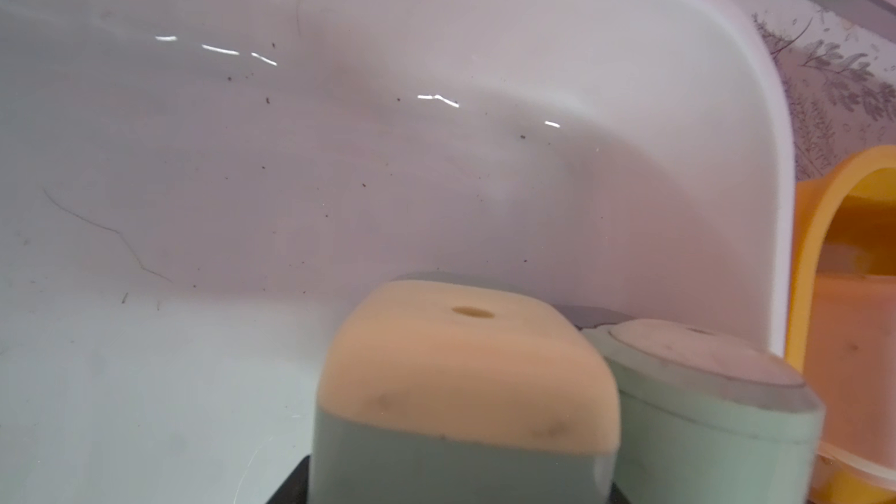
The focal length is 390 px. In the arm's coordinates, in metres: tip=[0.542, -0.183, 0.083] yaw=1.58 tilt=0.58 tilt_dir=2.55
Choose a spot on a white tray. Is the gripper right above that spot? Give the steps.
White tray: pixel (163, 201)
Going straight down, the gripper lands at: (395, 381)
Offset right in the picture: about -0.075 m
Offset up in the picture: about 0.064 m
Picture right, in the arm's axes = (cos(yaw), sin(yaw)) = (cos(1.58), sin(1.58)) = (-0.009, 1.000)
Picture up, in the arm's axes = (-sin(yaw), cos(yaw)) = (-1.000, -0.009)
Move = offset right * picture right + offset up * picture up = -0.075 * (-0.009, 1.000) + 0.064 * (-1.000, -0.009) = (-0.063, -0.076) m
Target = tip + move = (0.542, -0.183) + (-0.063, -0.076) = (0.479, -0.259) m
Distance to move = sqrt((-0.063)^2 + (-0.076)^2) = 0.099 m
Lined up (within 0.02 m)? 0.099 >= 0.02, so no
